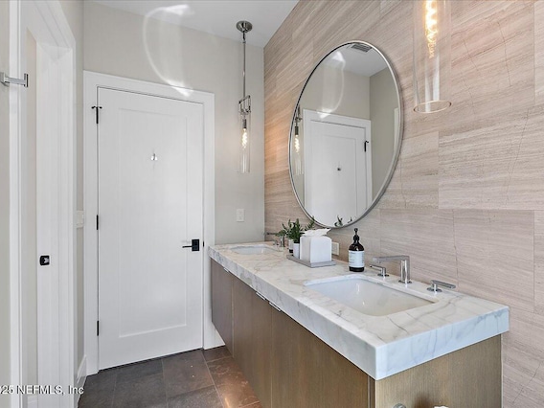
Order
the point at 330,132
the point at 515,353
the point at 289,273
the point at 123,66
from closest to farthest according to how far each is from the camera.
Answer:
1. the point at 515,353
2. the point at 289,273
3. the point at 330,132
4. the point at 123,66

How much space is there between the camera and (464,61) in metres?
1.07

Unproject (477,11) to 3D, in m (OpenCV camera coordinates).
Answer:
(0.75, -0.70, 1.03)

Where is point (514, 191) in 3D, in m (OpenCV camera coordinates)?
(0.80, -0.04, 0.92)

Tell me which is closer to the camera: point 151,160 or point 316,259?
point 316,259

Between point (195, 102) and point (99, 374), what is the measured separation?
2250 mm

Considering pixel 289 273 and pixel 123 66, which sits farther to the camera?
pixel 123 66

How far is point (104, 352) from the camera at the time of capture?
2.27m

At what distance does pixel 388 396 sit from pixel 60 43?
89.5 inches

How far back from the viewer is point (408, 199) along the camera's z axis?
131 cm

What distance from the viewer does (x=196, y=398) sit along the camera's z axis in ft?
6.17

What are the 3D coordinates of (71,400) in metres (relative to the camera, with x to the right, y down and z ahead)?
(-1.15, 1.13, 1.74)

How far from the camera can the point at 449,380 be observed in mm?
839

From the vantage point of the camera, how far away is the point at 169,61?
8.16 ft

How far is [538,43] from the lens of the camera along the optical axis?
0.87 metres

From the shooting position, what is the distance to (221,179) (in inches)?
105

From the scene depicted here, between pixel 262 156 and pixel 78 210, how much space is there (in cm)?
154

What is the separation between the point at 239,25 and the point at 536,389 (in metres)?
2.86

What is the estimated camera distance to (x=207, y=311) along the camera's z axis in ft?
8.43

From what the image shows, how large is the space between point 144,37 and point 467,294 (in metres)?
2.78

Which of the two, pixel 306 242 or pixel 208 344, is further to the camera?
pixel 208 344

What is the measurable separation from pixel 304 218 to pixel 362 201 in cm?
65

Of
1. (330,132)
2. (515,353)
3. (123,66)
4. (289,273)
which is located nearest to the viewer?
(515,353)
